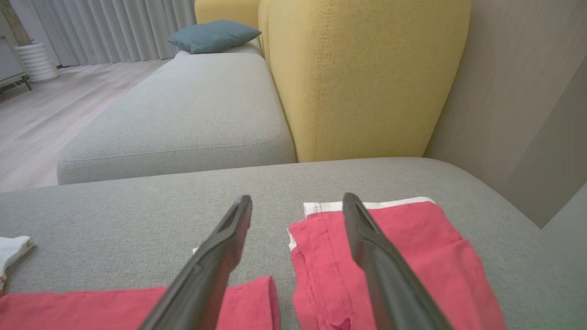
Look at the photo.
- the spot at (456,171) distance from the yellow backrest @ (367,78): 23 centimetres.
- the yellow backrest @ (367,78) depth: 40 centimetres.
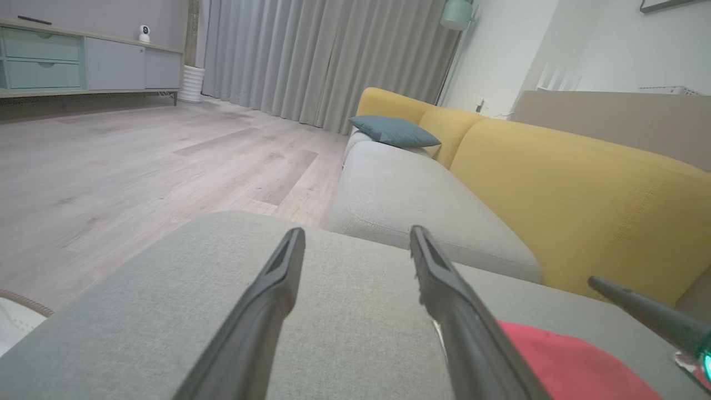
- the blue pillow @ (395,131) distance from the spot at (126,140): 158 centimetres.
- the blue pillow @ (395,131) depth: 169 centimetres.
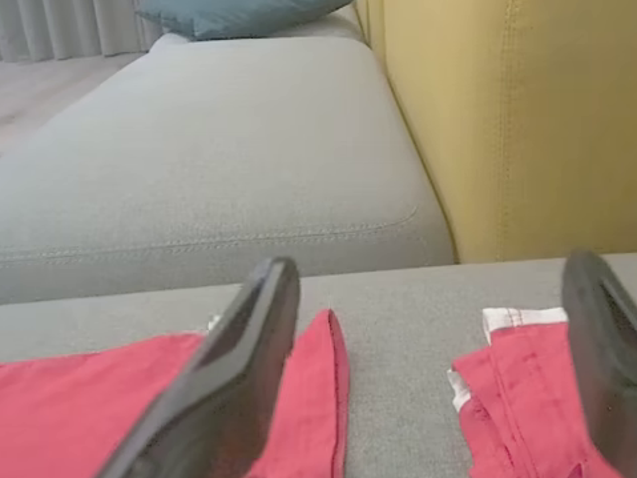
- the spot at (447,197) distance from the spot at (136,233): 32 centimetres.
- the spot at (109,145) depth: 82 centimetres.
